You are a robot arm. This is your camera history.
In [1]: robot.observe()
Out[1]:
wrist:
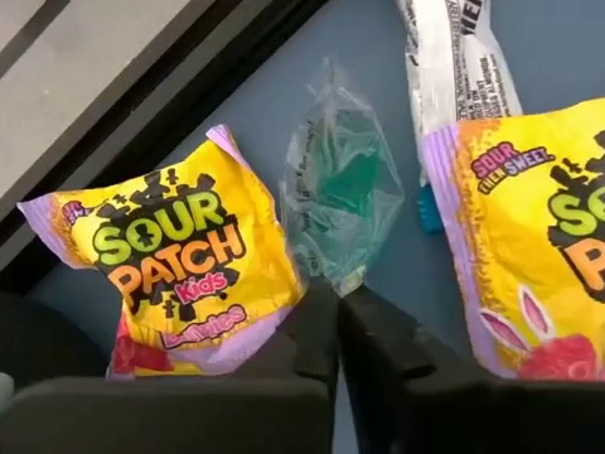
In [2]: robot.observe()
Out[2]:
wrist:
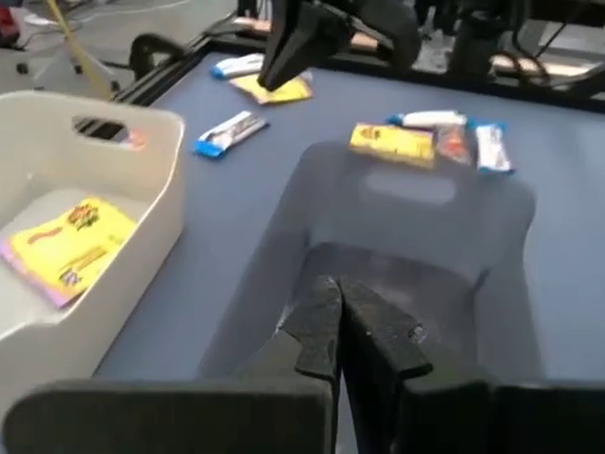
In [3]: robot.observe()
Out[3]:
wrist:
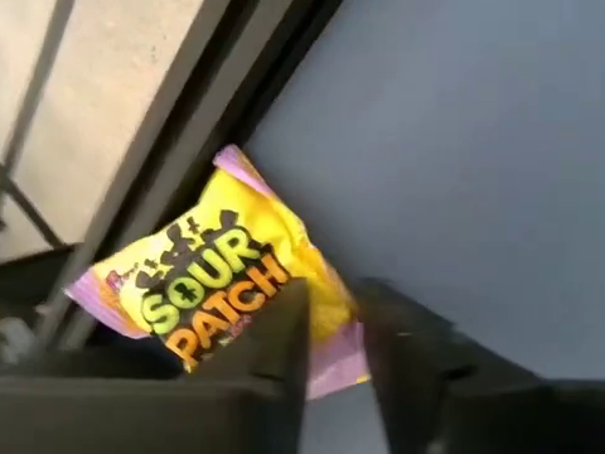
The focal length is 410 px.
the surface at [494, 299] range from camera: 9 cm
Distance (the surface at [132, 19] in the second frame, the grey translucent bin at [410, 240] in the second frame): 338 cm
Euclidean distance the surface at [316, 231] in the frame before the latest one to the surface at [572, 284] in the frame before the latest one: 19 cm
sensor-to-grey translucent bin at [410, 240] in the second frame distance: 29 cm
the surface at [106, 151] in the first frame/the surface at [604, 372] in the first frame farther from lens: The surface at [106, 151] in the first frame
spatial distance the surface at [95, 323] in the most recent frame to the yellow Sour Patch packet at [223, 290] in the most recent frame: 4 cm
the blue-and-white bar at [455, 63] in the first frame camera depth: 10 cm
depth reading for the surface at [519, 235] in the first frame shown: 9 cm
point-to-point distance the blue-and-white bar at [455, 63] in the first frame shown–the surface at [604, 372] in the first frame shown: 8 cm
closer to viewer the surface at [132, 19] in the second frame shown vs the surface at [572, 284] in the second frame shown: The surface at [572, 284] in the second frame shown
